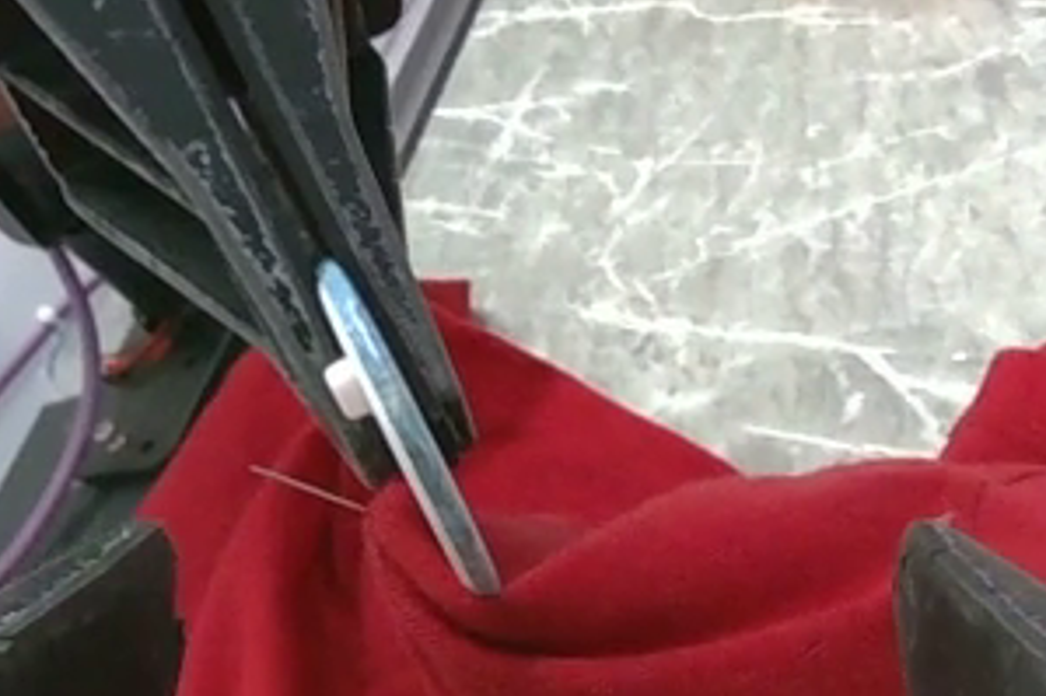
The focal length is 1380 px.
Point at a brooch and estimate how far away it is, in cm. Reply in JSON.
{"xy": [397, 421], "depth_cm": 15.7}
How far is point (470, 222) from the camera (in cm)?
50.4
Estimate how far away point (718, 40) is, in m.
0.49
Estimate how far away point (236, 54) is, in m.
0.16
